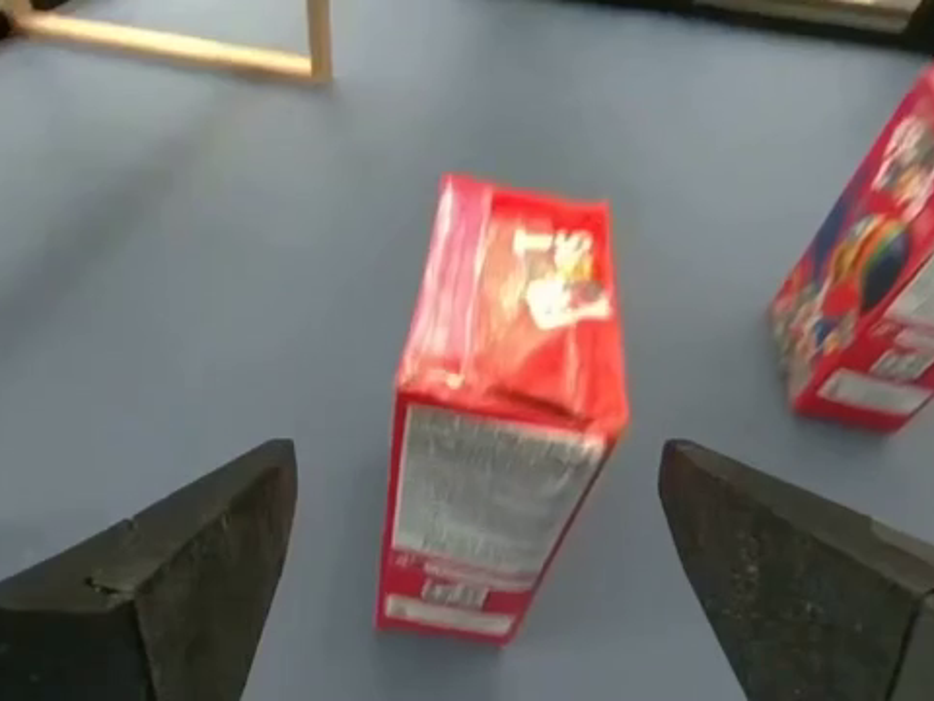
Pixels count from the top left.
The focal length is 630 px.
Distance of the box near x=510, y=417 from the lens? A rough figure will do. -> Roughly 11 centimetres.
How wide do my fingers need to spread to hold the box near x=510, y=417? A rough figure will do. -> Roughly 4 centimetres.
